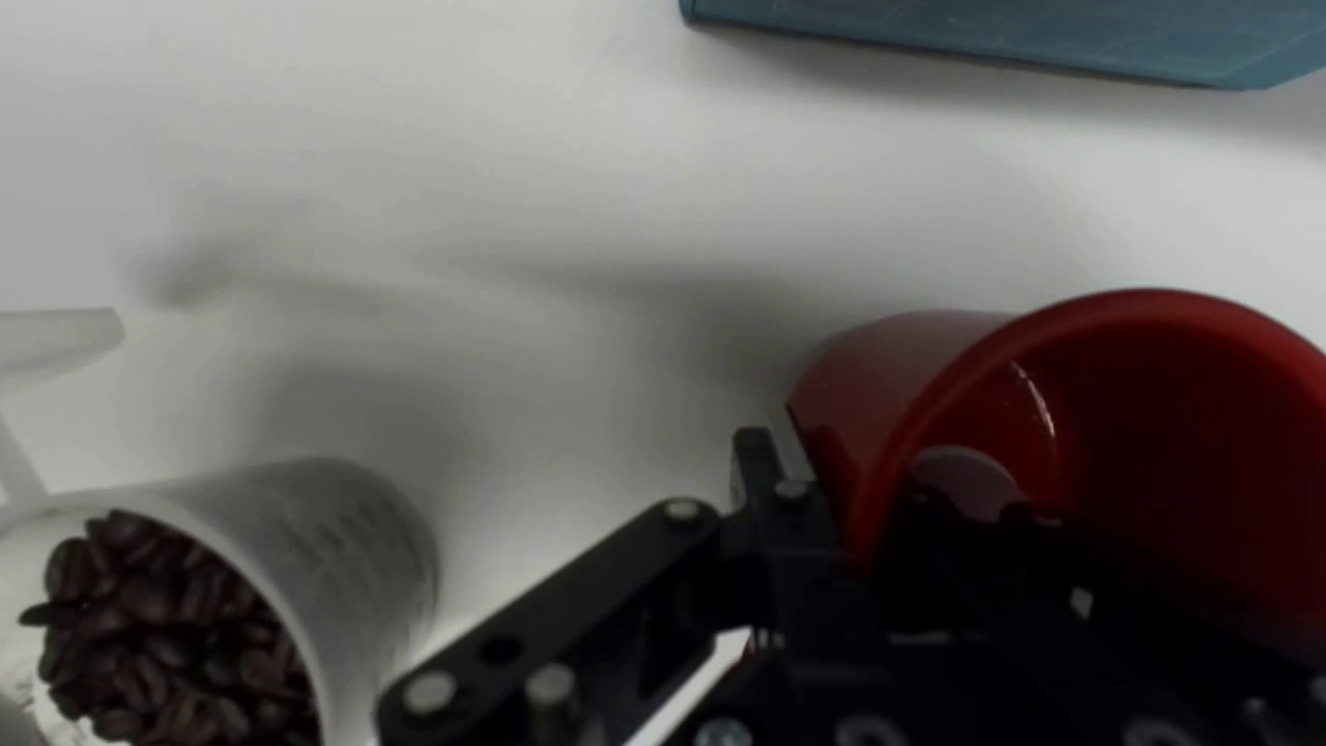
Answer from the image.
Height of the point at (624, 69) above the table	0.0 cm
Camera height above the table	20.7 cm
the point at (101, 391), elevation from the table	0.0 cm
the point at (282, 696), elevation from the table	4.8 cm
